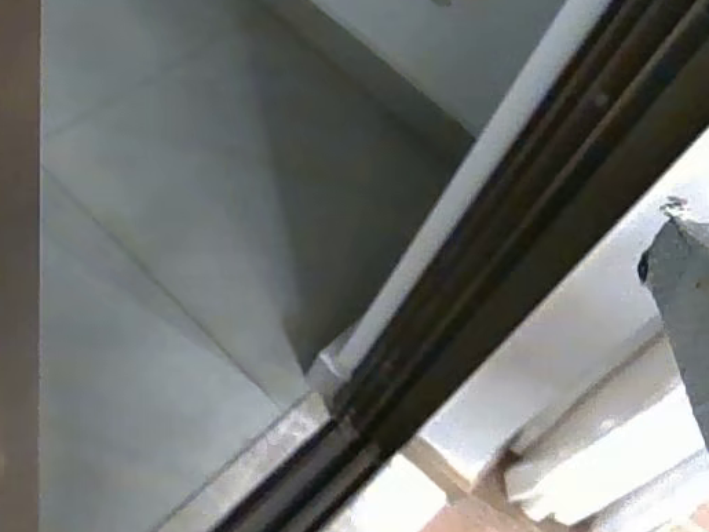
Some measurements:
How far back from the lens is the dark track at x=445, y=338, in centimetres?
105.0 cm

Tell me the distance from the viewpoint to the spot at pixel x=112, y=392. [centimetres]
119.6 cm

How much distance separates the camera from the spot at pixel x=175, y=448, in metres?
1.187 m

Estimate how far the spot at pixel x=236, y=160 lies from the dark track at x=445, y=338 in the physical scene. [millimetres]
565 mm

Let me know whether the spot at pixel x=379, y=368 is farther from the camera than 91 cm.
yes

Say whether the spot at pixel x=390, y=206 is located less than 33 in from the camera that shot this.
no

